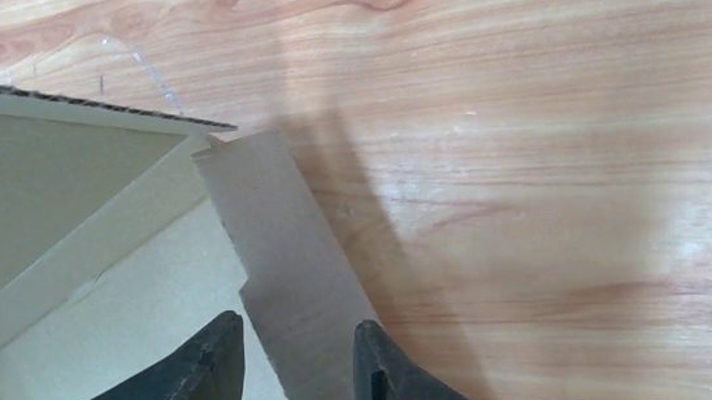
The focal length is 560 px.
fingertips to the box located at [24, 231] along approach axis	3 cm
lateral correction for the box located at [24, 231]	left
